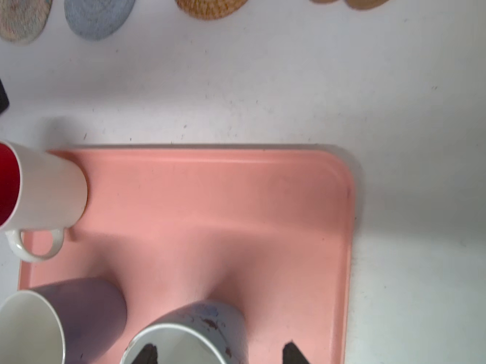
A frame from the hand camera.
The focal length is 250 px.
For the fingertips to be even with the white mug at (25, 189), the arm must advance 0.148 meters.
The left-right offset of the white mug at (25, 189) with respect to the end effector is 0.180 meters left.
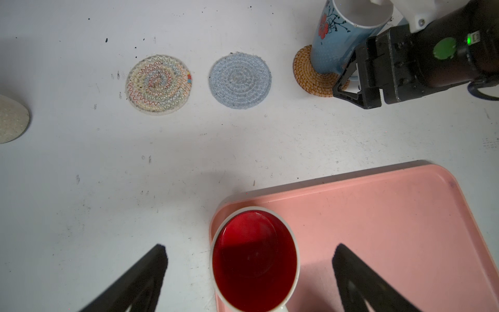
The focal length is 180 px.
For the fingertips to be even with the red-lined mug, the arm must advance 0.086 meters.
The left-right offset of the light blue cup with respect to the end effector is 0.129 meters right.
